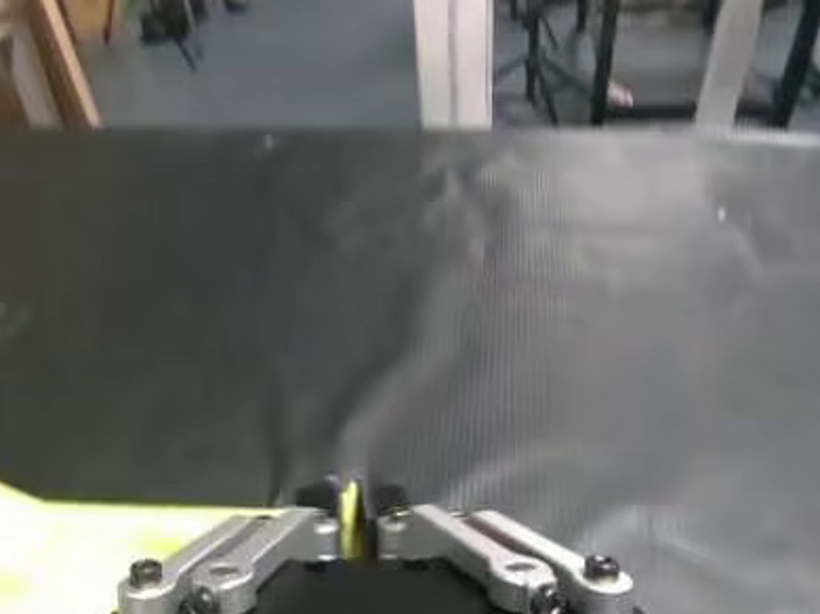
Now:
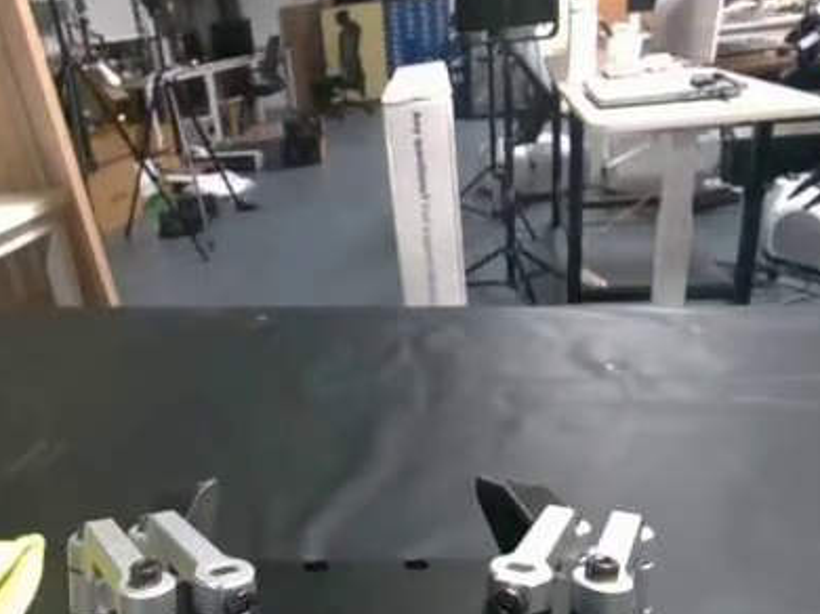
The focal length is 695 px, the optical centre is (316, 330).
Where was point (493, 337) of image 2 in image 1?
[561, 171]
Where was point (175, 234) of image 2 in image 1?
[159, 39]
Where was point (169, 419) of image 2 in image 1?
[157, 275]
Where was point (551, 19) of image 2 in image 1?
out of view
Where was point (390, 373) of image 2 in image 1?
[433, 217]
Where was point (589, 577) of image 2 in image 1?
on the gripper
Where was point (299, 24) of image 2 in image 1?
out of view
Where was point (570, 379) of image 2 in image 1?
[667, 230]
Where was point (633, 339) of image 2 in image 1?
[744, 177]
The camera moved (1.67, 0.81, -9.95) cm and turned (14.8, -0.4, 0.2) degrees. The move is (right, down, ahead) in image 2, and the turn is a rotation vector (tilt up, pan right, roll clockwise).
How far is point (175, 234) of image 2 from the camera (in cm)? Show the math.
In image 1: (159, 39)
Lens distortion: small
Corrected for the turn = (159, 39) rotated by (-14.8, 0.4, -0.2) degrees = (174, 234)
Disparity in x = 174 − 175 = -1 px, too small to triangulate
Depth ≈ 398.0 cm
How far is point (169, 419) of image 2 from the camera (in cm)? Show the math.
In image 1: (157, 275)
Lens distortion: small
Corrected for the turn = (157, 275) rotated by (-14.8, 0.4, -0.2) degrees = (160, 456)
Disparity in y = 456 − 419 = 37 px
Pixels from centre = 456 − 330 = 126 px
Depth = (focal length × move down − pixels from centre × move ahead) ÷ disparity = (695 × 0.81 − 126 × (-9.95)) ÷ 37 = (562.95 − (-1253.7)) ÷ 37 = 1816.65 ÷ 37 = 49.1 cm
